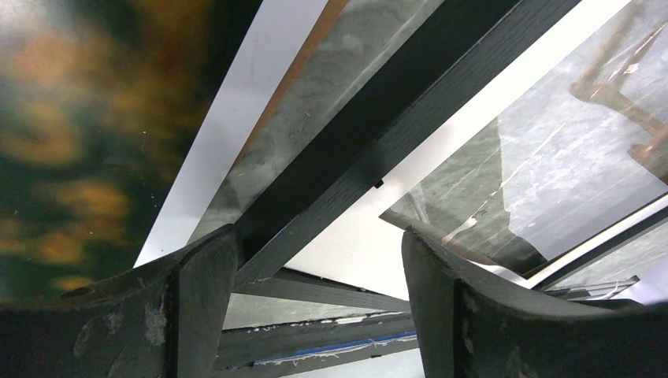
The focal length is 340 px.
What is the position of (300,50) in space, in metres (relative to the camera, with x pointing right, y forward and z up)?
(-0.011, 0.111, 0.046)

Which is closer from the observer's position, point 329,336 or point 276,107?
point 276,107

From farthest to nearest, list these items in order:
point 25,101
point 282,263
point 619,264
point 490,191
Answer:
point 619,264, point 490,191, point 282,263, point 25,101

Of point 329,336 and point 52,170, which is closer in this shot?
point 52,170

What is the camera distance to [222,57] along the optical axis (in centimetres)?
10.3

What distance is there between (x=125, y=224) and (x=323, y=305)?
170 millimetres

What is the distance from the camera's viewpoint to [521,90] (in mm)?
158

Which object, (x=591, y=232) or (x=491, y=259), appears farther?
(x=591, y=232)

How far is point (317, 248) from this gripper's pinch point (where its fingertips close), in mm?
54

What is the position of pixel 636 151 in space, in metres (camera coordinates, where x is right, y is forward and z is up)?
(0.220, 0.244, 0.029)

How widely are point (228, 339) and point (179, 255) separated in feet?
0.599

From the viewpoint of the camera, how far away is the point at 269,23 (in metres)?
0.101

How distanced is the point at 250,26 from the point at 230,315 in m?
0.194

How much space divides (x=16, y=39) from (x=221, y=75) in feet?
0.164

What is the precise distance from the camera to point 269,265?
0.164 meters

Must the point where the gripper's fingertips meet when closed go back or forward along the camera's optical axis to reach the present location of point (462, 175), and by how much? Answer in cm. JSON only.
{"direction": "forward", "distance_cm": 4.6}

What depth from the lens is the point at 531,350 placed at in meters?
0.054

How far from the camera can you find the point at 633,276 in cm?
61.5

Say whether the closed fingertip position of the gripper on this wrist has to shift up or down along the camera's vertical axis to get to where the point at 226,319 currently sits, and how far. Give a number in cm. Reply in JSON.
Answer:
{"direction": "down", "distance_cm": 7.1}

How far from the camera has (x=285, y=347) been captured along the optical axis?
0.994ft

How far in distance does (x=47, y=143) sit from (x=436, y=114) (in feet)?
0.423

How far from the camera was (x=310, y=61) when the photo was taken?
11.5 cm

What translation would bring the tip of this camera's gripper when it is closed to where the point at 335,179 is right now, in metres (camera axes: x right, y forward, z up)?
(0.007, -0.018, 0.022)

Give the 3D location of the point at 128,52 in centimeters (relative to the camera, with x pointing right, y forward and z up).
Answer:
(-5.7, 9.4, 3.9)

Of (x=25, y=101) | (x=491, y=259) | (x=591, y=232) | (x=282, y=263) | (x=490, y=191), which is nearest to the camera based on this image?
(x=25, y=101)

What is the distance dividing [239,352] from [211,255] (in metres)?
0.201

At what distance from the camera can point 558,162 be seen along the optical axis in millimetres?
221
